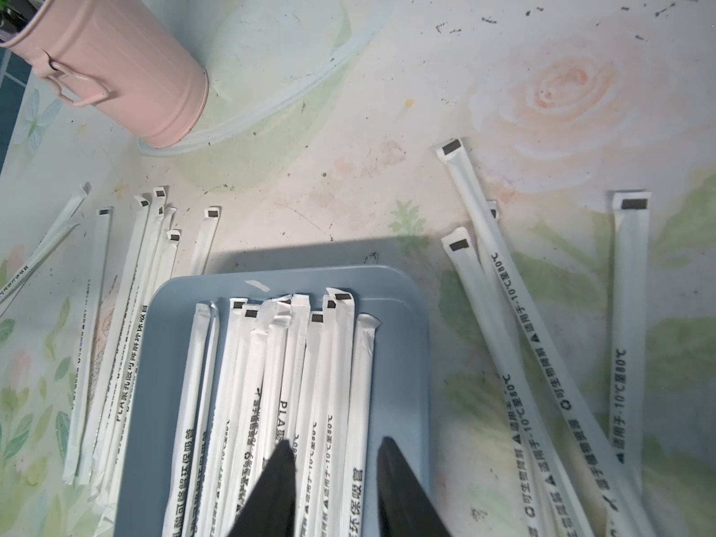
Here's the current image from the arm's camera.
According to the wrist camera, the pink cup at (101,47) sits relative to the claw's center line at five inches up.
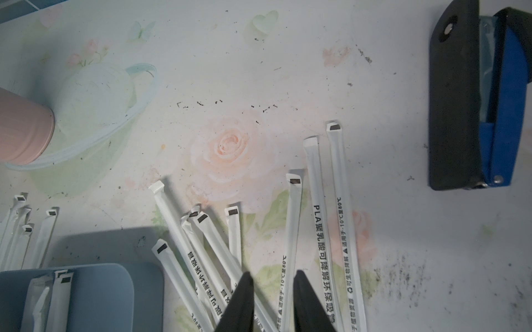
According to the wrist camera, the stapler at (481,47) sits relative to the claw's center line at four inches up.
